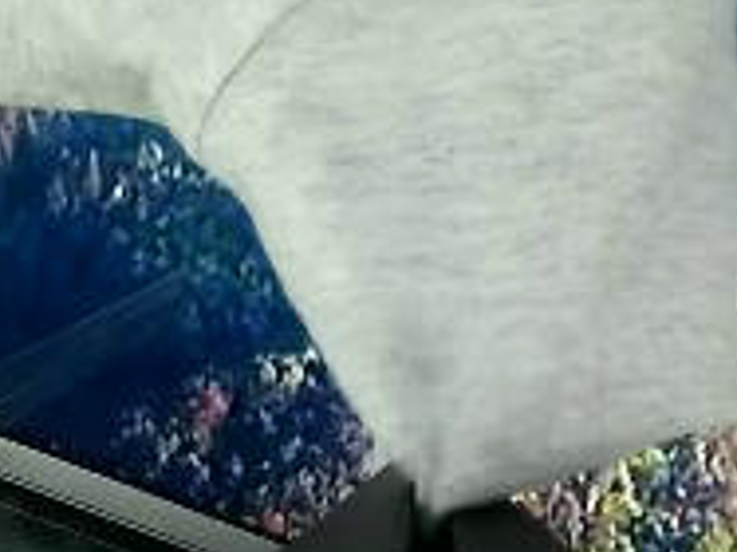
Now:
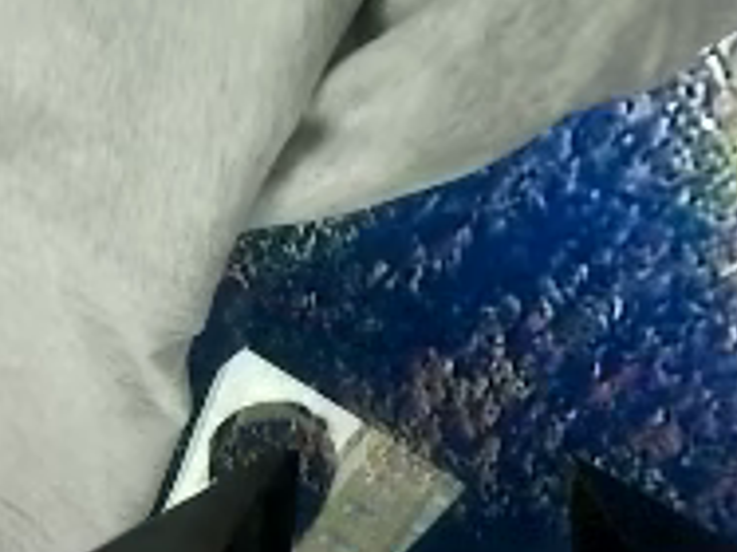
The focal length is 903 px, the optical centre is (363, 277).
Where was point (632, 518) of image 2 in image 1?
on the gripper
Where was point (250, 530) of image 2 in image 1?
on the gripper
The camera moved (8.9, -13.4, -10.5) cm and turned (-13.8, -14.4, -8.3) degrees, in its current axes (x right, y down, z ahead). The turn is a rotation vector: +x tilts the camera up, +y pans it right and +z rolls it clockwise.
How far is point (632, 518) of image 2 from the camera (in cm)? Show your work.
In image 1: it moves with the camera, so can't triangulate
Depth by eye ~ 12.9 cm
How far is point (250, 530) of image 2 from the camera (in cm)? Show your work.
In image 1: it moves with the camera, so can't triangulate
Depth by eye ~ 13.1 cm
